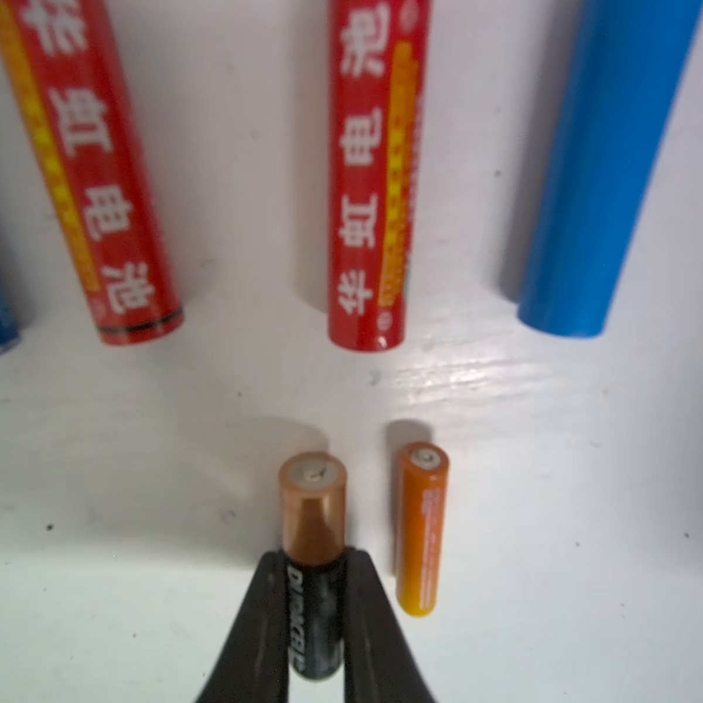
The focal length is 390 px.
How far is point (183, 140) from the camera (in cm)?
6.0
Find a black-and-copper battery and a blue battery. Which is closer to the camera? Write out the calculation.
Black-and-copper battery: at (314, 474), depth ≈ 7.8 cm
Blue battery: at (634, 35), depth ≈ 4.9 cm
Compare the depths: 4.9 < 7.8
Answer: blue battery
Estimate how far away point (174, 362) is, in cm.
7.5
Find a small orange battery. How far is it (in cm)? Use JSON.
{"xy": [423, 462], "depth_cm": 8.2}
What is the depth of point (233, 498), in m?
0.089
